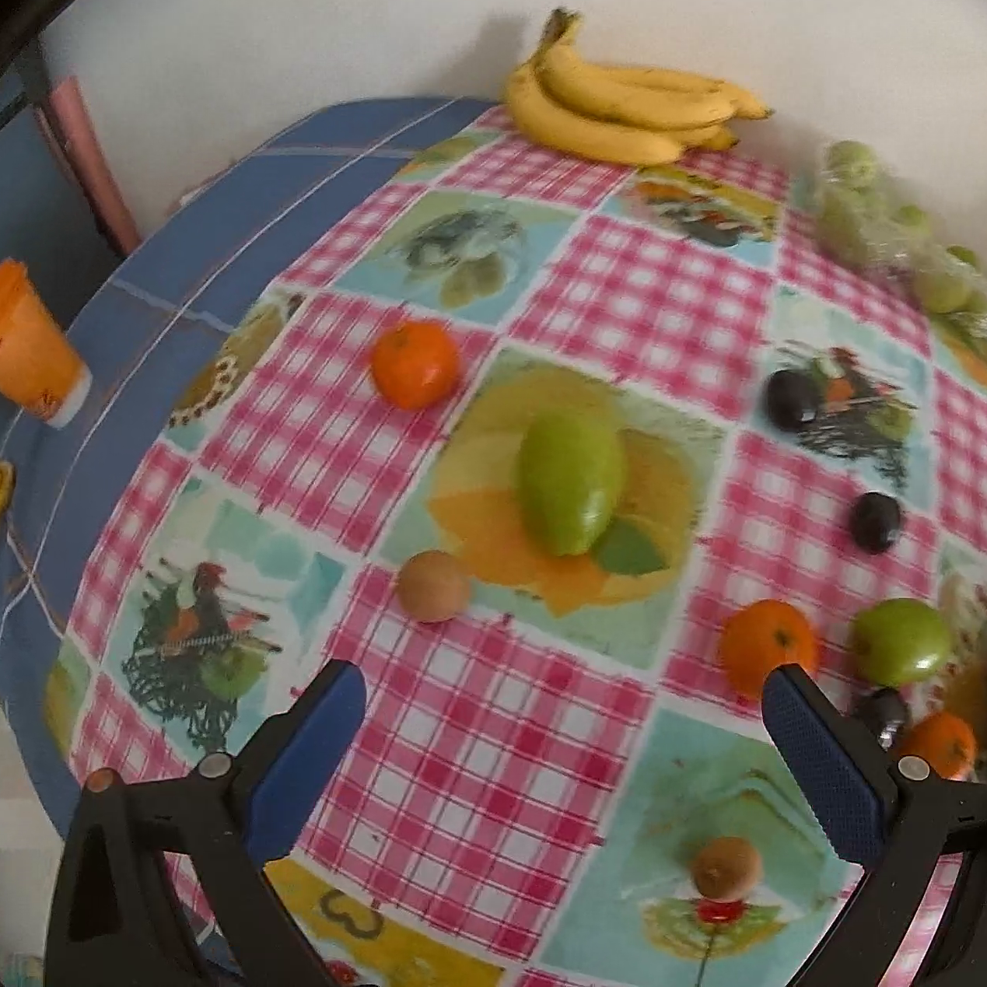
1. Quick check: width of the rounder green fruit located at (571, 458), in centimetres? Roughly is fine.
4
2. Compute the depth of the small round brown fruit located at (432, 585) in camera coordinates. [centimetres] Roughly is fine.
16
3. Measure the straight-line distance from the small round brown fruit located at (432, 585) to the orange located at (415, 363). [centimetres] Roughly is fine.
9
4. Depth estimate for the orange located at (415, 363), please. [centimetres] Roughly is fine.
18
